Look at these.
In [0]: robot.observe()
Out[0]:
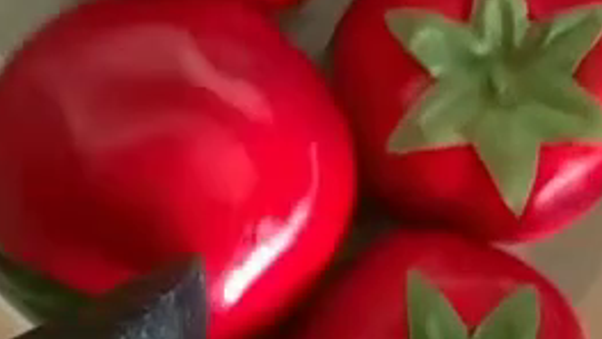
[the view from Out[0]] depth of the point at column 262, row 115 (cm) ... 13
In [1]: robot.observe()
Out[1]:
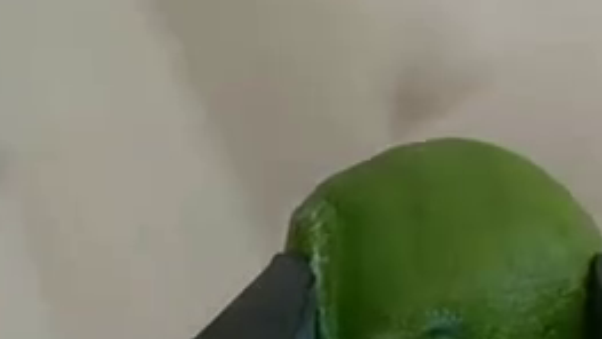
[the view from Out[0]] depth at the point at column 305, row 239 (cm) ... 13
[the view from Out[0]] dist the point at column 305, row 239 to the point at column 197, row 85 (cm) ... 3
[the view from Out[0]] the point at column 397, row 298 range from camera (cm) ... 14
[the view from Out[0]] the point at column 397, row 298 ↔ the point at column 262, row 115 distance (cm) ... 4
